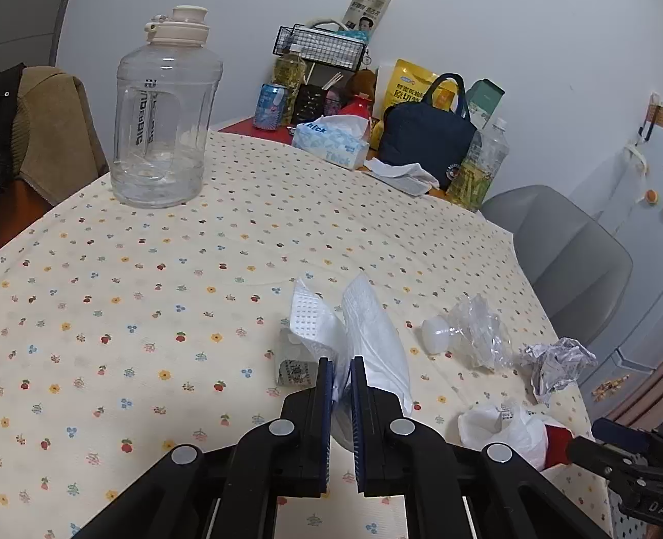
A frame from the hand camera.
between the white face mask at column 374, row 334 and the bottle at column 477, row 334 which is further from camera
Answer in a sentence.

Comparing the bottle at column 477, row 334 and the white face mask at column 374, row 334, the more distant object is the bottle.

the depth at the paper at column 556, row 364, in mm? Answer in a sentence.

Along the camera's viewing axis, the paper at column 556, row 364 is 234 millimeters out.

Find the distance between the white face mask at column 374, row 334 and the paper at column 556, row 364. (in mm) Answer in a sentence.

The white face mask at column 374, row 334 and the paper at column 556, row 364 are 213 millimeters apart.

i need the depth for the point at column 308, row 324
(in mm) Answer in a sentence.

Relative to the camera, the point at column 308, row 324 sits at a depth of 150 millimeters.

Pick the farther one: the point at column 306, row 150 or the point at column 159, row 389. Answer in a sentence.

Of the pair the point at column 306, row 150 and the point at column 159, row 389, the one farther out is the point at column 306, row 150.

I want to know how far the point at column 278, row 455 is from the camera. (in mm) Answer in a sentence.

The point at column 278, row 455 lies at roughly 69 millimeters from the camera.

